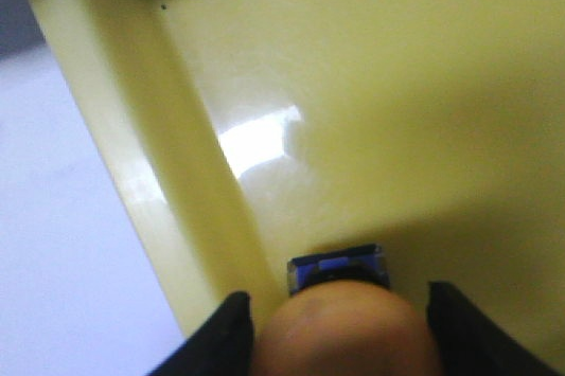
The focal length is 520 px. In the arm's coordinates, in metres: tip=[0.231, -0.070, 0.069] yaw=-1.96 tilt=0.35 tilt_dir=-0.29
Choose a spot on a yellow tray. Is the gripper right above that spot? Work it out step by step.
Yellow tray: pixel (460, 107)
Spot straight below the gripper: (349, 329)
Offset right in the picture ≈ 0.036 m
Offset up in the picture ≈ 0.056 m
Picture right, in the arm's axes = (cos(yaw), sin(yaw)) = (cos(-1.96), sin(-1.96)) = (-0.379, -0.925)
Picture up, in the arm's axes = (-sin(yaw), cos(yaw)) = (0.925, -0.379)
Move = offset right · picture right + offset up · picture up = 0.036 · (-0.379, -0.925) + 0.056 · (0.925, -0.379) = (0.038, -0.055) m
Goal = tip + move = (0.231, -0.070) + (0.038, -0.055) = (0.269, -0.125) m
Distance to move = √(0.038² + (-0.055)²) = 0.067 m
Lined up (within 0.02 m)? 0.067 ≥ 0.02, so no
